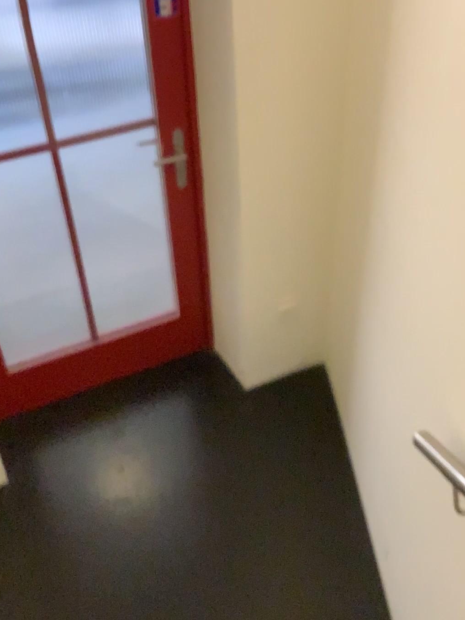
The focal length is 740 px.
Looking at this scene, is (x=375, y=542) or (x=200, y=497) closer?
(x=375, y=542)

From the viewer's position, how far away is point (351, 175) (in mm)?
2396

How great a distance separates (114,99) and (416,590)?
6.99 feet

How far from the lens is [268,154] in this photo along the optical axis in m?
2.53

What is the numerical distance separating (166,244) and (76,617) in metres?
1.82

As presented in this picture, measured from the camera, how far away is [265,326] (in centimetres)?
299

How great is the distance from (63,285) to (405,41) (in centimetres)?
252

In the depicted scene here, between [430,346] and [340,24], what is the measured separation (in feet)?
3.65

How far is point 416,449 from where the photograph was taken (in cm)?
184

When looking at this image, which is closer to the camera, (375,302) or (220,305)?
(375,302)

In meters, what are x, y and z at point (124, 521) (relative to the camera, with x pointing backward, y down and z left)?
(-2.68, 0.78, 0.39)

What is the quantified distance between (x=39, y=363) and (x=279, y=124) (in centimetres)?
138

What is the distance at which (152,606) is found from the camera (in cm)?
240

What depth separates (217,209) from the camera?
279 cm

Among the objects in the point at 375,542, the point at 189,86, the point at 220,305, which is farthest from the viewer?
the point at 220,305

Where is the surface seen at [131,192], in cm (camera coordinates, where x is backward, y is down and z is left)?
(-340, -53, 46)

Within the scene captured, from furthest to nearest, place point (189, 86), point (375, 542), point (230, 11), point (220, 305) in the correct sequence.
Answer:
point (220, 305) > point (189, 86) > point (375, 542) > point (230, 11)

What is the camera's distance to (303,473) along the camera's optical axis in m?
2.83

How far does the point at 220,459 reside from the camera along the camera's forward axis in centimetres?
290

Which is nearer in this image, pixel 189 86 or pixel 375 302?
pixel 375 302

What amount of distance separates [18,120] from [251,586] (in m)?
1.75

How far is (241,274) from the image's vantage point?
2.77m

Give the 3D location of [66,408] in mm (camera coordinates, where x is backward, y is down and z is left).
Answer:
(-3115, 416, 701)
